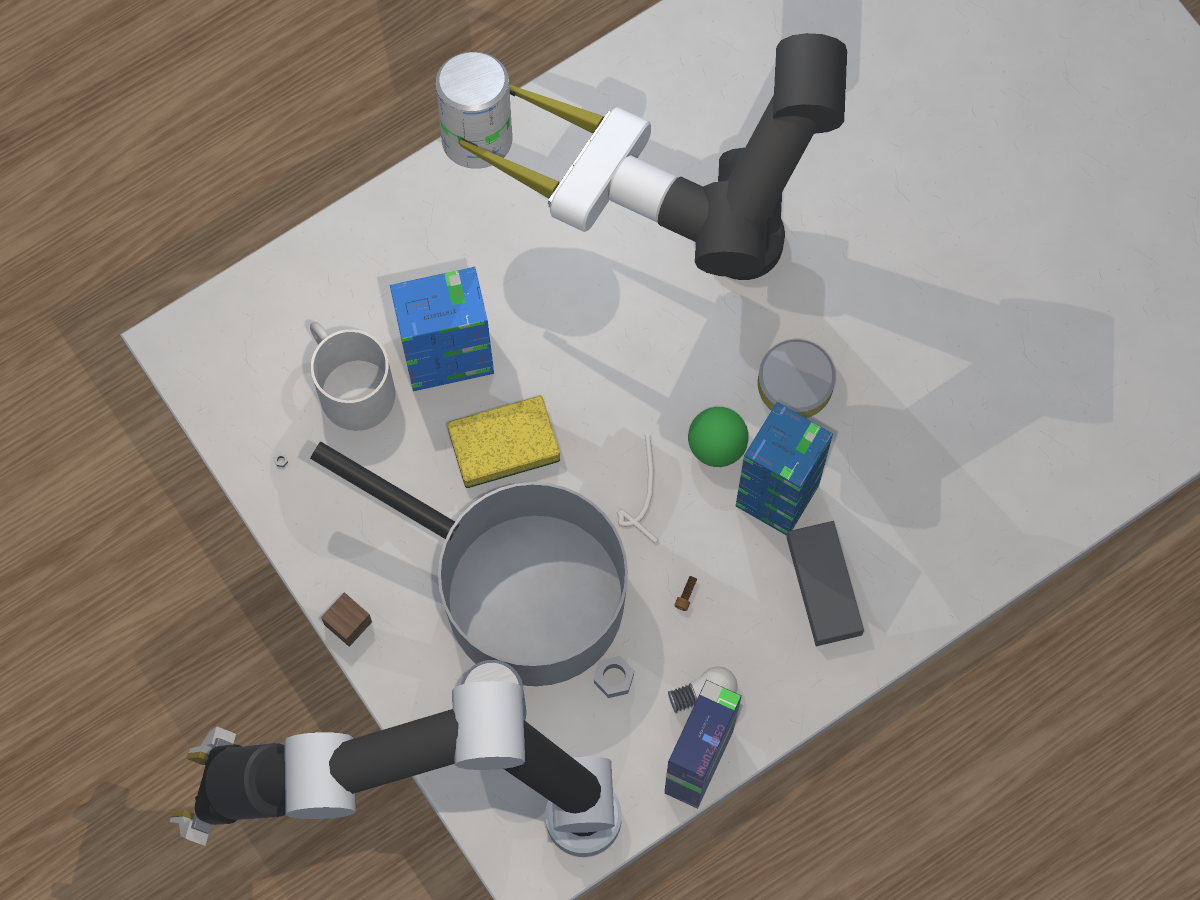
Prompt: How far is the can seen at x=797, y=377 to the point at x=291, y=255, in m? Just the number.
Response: 0.59

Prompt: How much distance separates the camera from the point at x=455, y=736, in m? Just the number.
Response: 2.35

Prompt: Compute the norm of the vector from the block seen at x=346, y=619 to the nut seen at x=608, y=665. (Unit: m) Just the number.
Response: 0.29

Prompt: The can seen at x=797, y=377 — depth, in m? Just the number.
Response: 2.98

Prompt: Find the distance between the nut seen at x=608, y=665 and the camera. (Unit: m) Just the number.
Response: 2.90

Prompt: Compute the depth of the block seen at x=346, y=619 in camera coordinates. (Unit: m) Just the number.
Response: 2.90

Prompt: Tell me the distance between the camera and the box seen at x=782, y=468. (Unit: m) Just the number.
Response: 2.78

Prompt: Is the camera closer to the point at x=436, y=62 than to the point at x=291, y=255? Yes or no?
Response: no

